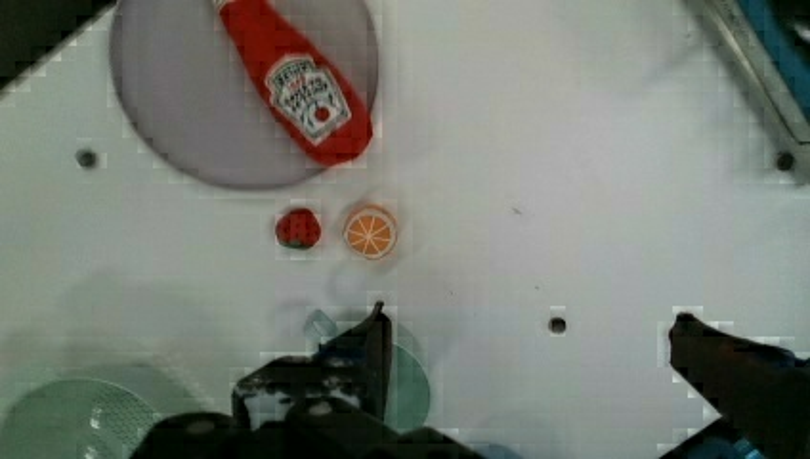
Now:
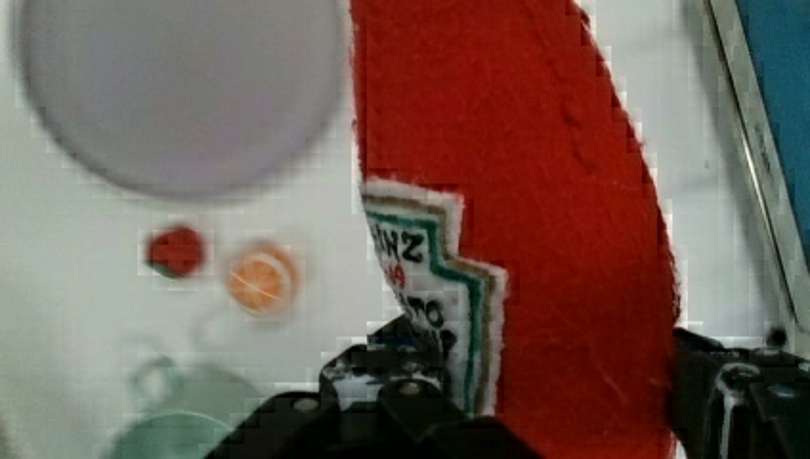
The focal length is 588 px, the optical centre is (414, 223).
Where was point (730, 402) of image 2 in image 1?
on the gripper
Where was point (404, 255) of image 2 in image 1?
moved
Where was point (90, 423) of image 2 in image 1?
out of view
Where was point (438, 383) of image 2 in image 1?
on the gripper
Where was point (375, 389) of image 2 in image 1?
on the gripper
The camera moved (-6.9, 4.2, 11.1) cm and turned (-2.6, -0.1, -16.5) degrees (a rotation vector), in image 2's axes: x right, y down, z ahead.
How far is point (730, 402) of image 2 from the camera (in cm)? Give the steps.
Same point in image 1: it moves with the camera, so can't triangulate
Estimated depth ≈ 11.8 cm
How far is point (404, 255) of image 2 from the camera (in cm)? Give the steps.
Same point in image 1: it moved, so can't triangulate
Estimated depth ≈ 13.1 cm
